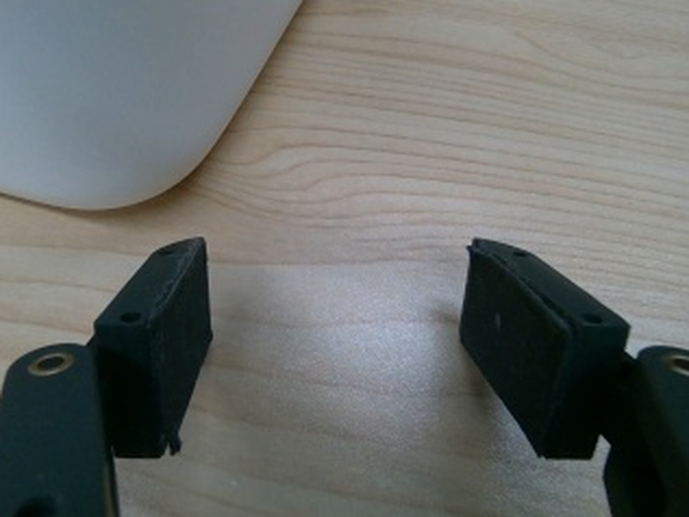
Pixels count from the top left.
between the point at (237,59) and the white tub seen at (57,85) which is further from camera The point at (237,59).
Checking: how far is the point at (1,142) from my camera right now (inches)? That's 3.8 in.
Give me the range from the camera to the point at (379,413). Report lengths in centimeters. I'd say 10.1 cm.
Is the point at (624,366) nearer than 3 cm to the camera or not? No
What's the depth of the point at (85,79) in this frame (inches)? Estimated at 3.4 in.
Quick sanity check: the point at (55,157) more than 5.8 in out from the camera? No
